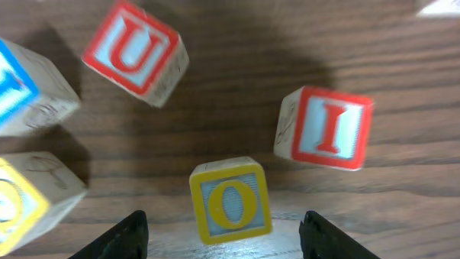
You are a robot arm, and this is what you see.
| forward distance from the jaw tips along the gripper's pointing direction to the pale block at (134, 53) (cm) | 3.2 |
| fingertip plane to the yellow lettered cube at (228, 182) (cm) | 1.0 |
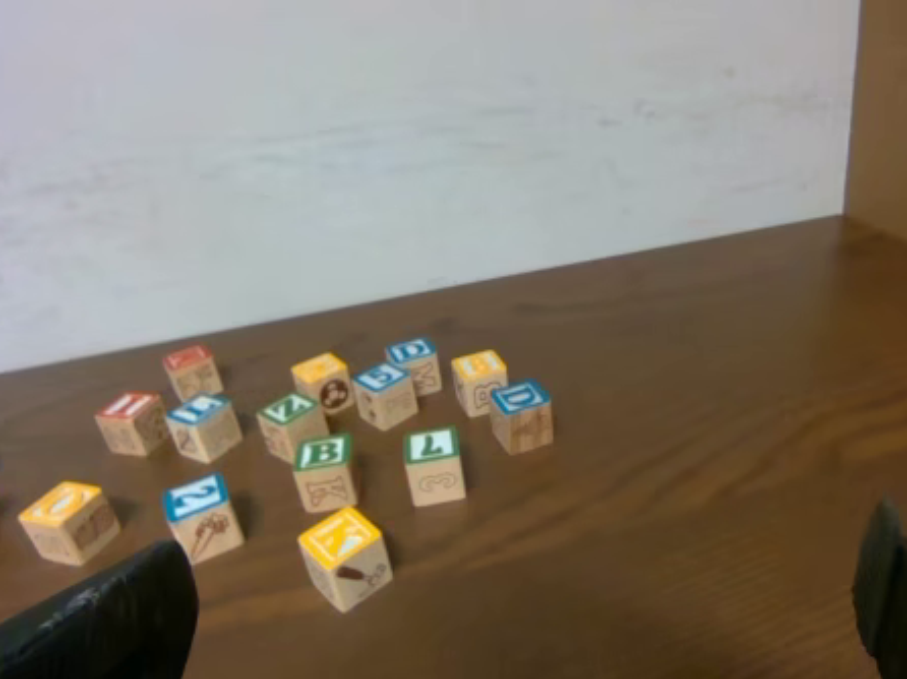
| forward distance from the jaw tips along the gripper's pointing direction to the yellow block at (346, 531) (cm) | 17.7 |
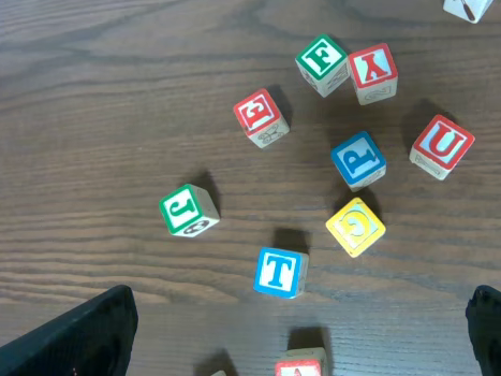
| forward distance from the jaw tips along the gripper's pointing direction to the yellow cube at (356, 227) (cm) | 12.6 |
